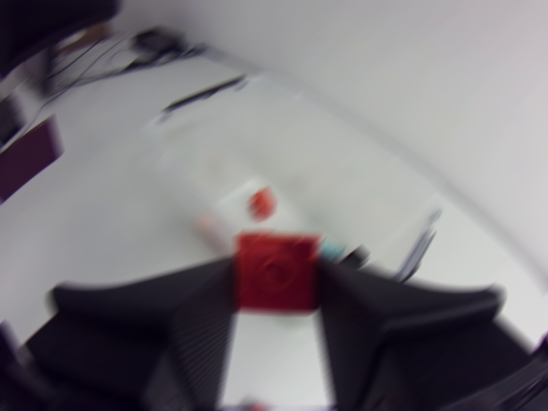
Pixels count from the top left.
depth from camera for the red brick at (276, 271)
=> Maybe 10.3 cm.
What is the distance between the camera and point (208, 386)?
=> Roughly 6.5 cm from the viewpoint.
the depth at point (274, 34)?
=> Looks like 56.1 cm.
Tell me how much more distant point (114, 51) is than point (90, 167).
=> 37.3 cm farther.
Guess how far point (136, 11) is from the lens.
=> I'd estimate 95.4 cm.
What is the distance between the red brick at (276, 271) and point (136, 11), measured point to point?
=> I get 154.5 cm.
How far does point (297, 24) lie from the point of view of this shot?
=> It's about 49.9 cm away.
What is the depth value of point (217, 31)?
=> I'd say 68.5 cm.
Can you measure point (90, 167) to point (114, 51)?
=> About 74.2 cm.
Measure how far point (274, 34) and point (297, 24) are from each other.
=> Looks like 8.3 cm.
